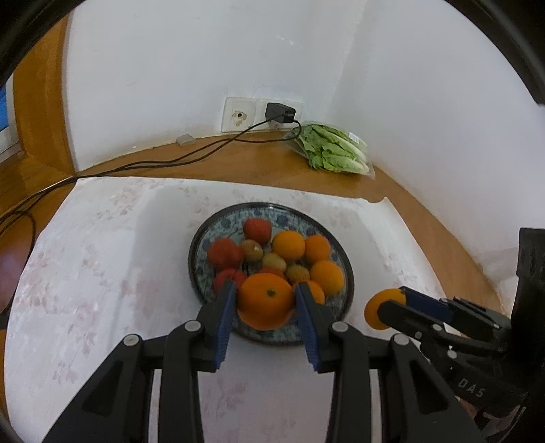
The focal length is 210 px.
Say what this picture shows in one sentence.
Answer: Two black robot grippers each hold an orange round fruit over a table with a white cover, where a patterned plate holds more round fruits and a leafy green vegetable in clear wrapping lies near a wall socket.
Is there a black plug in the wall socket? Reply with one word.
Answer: Yes
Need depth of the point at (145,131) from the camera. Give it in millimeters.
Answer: Its depth is about 325 mm.
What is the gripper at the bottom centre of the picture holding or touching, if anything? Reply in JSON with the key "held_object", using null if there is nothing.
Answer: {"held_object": "orange round fruit"}
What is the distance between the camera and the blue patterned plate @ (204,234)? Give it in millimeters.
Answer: It's roughly 212 mm from the lens.
